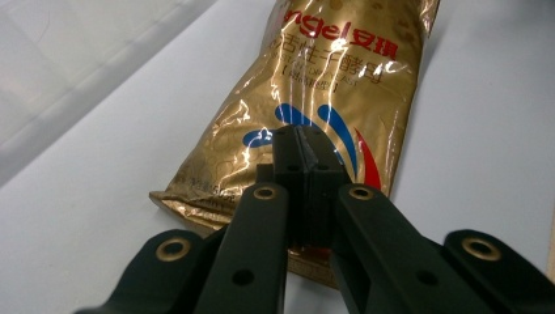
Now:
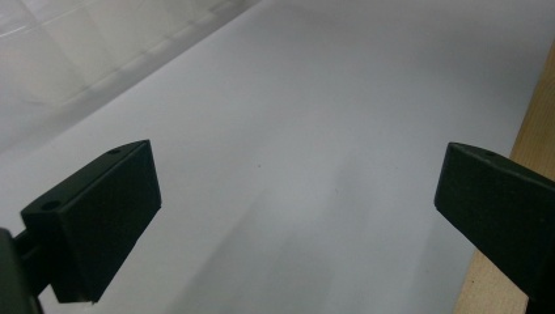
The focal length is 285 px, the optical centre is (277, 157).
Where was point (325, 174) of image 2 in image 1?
hidden
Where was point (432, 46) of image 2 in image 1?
[433, 40]
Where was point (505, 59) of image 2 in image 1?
[526, 48]
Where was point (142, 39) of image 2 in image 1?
[64, 74]
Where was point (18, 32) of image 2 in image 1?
out of view
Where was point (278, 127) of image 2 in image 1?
hidden
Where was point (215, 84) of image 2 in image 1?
[164, 124]
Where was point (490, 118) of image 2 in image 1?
[520, 134]
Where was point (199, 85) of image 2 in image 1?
[144, 129]
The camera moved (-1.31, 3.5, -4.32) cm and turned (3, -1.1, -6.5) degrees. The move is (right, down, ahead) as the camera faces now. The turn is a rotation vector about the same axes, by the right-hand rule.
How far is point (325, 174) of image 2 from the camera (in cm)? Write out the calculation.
Match in image 1: hidden, so can't triangulate
Estimated depth ~ 15.8 cm
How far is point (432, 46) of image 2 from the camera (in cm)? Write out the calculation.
Match in image 1: (433, 40)
Lens distortion: small
Without the rotation = (433, 40) rotated by (-3, 1.1, 6.5) degrees = (449, 74)
Shift in y = 74 - 46 = 28 px
Pixels from centre = 74 - 157 = -83 px
Depth = (focal length * move down - pixels from centre * move ahead) / shift = (285 * 3.5 - (-83) * (-4.32)) / 28 = (997.5 - 358.56) / 28 = 638.94 / 28 = 22.8 cm
